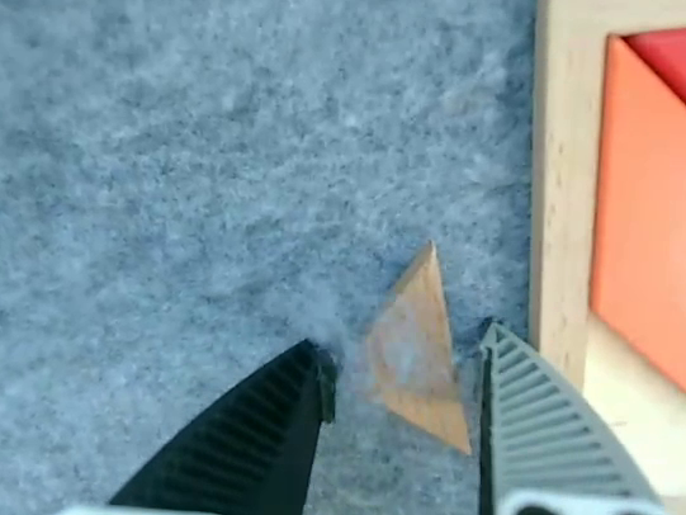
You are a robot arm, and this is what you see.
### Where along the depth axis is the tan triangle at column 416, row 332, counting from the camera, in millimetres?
The depth is 117 mm.

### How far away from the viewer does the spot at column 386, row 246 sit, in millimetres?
Estimated at 113 mm.

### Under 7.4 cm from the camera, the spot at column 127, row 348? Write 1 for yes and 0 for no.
0

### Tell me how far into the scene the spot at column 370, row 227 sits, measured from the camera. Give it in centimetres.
The spot at column 370, row 227 sits about 11 cm away.

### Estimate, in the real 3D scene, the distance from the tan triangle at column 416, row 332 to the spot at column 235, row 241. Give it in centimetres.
They're about 4 cm apart.

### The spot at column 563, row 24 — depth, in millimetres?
Looks like 90 mm.

